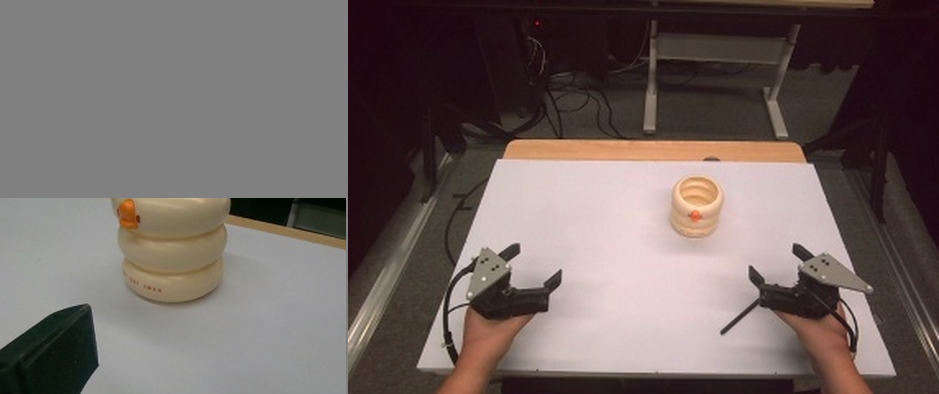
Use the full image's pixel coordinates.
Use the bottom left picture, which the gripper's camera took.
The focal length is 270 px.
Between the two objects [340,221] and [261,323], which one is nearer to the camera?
[261,323]

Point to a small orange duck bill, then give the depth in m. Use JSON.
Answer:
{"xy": [127, 215], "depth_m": 0.213}

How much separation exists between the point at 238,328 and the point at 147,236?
108 mm

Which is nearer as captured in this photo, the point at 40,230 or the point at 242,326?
the point at 242,326

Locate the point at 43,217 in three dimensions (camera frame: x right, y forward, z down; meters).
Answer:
(-0.196, 0.447, -0.120)

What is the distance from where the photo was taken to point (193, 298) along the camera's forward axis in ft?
0.836

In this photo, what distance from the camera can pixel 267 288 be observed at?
0.916 feet

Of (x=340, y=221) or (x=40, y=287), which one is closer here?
(x=40, y=287)

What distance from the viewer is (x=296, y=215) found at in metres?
1.519

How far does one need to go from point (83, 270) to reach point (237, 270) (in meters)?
0.172

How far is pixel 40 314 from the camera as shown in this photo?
25.5 cm

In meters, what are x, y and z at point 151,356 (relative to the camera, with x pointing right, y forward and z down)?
(-0.016, 0.210, 0.047)

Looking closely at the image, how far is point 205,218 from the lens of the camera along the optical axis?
0.707 ft

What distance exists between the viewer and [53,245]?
0.370m

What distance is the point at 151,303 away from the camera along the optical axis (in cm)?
26.5

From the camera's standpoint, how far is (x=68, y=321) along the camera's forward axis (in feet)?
0.261

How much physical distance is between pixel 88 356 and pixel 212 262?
6.97 inches

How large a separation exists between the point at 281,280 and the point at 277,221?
1484 mm
